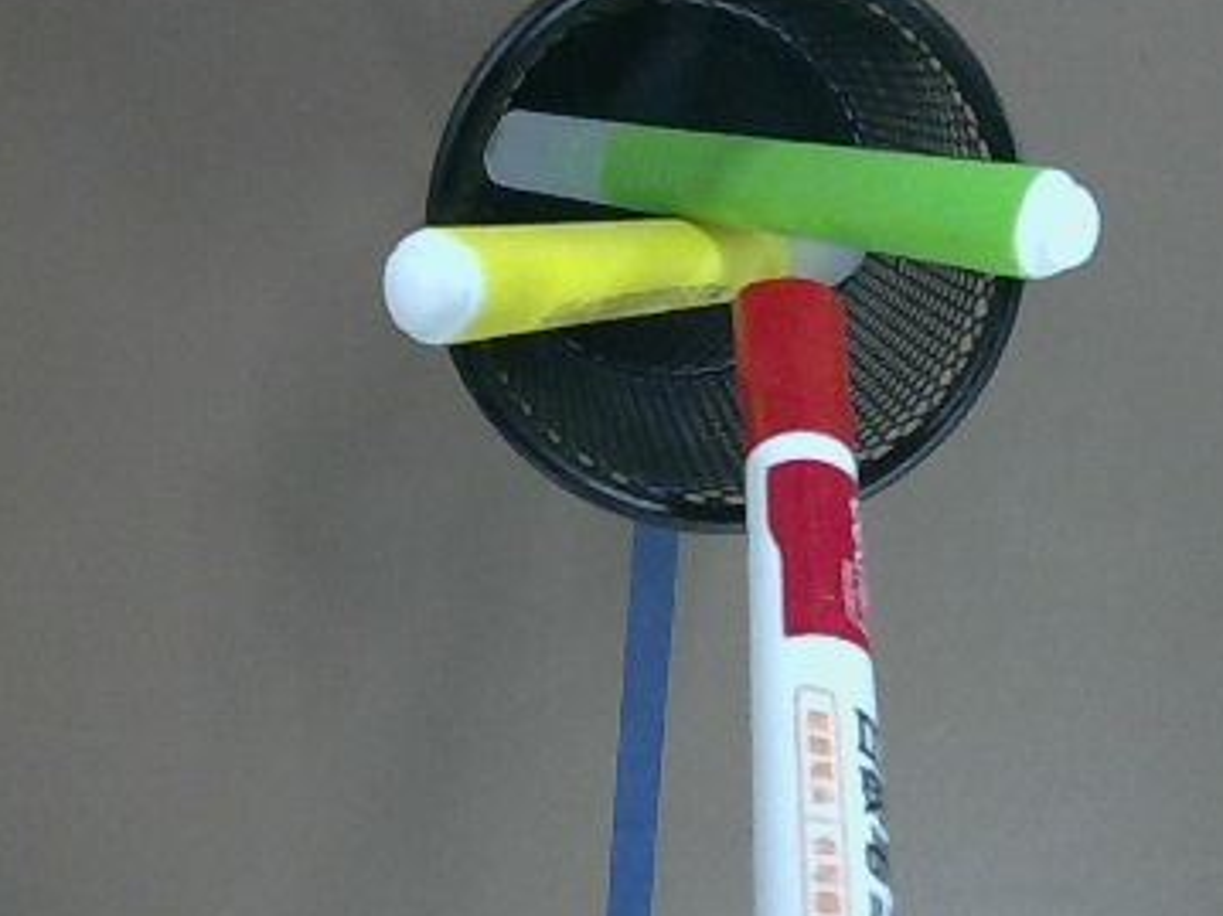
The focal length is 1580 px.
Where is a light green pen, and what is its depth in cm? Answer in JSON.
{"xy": [1016, 219], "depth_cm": 19.3}
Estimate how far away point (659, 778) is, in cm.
35.4
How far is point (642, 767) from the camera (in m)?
0.353
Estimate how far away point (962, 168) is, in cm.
20.5
